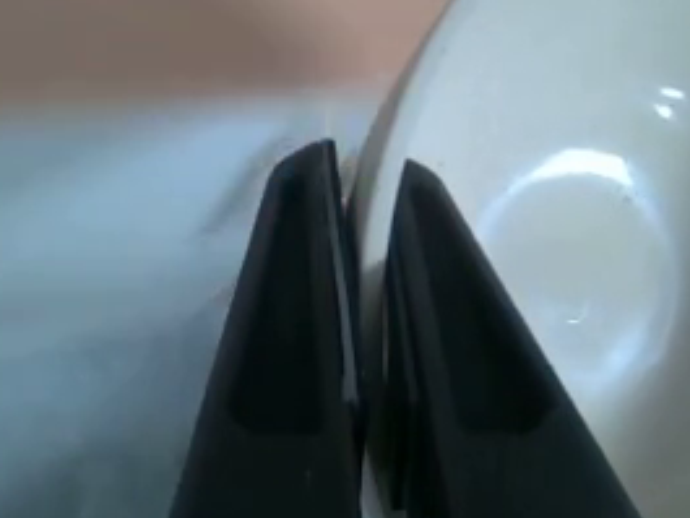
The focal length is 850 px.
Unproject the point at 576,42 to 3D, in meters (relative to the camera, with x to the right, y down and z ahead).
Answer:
(0.041, -0.038, 0.152)

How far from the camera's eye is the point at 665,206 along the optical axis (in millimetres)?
178

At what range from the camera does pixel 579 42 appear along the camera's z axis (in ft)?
0.498

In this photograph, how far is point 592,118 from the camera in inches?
6.52

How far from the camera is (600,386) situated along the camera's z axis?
17.6 cm

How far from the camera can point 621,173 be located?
174 mm

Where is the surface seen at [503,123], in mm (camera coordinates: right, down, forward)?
(28, -25, 154)

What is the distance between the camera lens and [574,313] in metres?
0.173

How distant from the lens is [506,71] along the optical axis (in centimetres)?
14.6

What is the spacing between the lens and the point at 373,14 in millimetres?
234

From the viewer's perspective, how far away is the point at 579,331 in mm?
173

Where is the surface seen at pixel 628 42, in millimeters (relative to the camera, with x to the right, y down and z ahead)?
(51, -40, 157)
